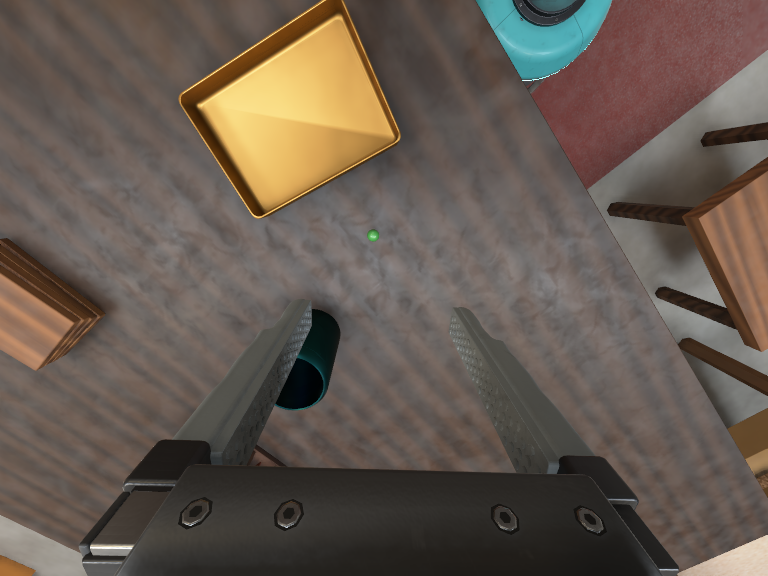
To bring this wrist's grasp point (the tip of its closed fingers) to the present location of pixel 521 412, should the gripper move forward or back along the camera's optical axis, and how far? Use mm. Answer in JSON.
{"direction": "back", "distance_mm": 79}

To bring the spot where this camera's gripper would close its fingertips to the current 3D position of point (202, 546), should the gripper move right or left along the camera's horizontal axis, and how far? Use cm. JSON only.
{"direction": "left", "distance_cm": 2.6}

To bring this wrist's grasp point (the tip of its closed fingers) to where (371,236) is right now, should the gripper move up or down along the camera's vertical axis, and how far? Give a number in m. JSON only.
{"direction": "up", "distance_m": 0.091}

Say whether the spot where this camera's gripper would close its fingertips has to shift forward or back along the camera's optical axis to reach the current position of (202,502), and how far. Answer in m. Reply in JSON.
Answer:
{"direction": "back", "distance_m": 0.119}

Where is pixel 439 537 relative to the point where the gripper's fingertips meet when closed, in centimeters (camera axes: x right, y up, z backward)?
(1.0, -2.4, 12.1)

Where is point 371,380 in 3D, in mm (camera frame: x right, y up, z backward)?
(-23, -167, -515)

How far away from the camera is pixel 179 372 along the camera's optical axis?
1.642 feet

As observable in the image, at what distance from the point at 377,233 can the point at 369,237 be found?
0.042 feet

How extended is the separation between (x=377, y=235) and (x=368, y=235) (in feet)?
0.043

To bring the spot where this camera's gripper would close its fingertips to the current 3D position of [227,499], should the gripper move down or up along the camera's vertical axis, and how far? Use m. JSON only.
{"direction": "down", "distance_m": 0.020}

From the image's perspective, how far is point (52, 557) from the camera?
6.221 ft

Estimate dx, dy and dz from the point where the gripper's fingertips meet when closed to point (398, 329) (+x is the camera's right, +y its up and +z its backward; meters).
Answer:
(0.026, -0.053, -0.313)

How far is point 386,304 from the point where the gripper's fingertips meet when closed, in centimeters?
29.7

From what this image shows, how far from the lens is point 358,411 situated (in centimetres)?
53.8

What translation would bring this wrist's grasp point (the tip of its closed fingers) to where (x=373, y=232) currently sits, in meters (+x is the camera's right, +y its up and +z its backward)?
(-0.014, 0.096, -0.241)

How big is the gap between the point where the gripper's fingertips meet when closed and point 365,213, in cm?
27.8

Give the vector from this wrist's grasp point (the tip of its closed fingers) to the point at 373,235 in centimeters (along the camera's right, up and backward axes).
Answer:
(-1.4, 9.2, -24.1)

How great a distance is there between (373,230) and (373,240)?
0.014 m

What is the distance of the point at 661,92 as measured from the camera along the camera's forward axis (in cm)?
104.5

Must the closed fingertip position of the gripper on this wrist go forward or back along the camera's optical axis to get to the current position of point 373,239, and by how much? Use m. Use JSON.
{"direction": "forward", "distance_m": 0.244}
